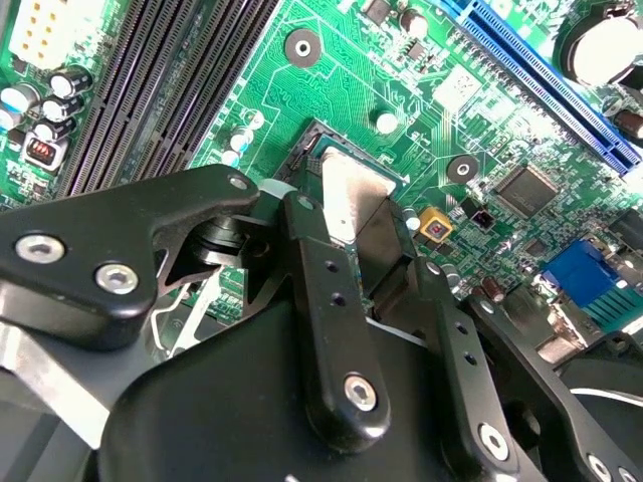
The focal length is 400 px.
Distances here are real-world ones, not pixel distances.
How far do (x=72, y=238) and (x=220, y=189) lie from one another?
3.9 centimetres

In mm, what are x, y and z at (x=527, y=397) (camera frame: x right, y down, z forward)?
(53, 40, 100)

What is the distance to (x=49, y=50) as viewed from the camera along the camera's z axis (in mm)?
117

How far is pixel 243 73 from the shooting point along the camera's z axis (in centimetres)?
13.3

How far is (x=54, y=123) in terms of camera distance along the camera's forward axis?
130 mm

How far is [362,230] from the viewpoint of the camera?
0.158 m

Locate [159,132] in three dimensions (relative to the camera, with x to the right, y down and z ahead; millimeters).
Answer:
(-56, -37, 137)

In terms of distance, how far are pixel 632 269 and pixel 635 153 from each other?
0.051m

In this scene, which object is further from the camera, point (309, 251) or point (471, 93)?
point (471, 93)

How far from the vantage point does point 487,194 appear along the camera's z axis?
16.0 cm

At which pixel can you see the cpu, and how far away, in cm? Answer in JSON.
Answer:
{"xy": [352, 191], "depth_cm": 15.2}

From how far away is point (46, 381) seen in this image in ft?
0.200

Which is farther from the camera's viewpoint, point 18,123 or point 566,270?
point 566,270

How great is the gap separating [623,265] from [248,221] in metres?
0.159

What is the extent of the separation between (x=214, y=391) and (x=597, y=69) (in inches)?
5.89

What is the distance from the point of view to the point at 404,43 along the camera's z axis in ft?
0.423

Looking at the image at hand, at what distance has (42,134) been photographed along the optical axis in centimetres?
13.0
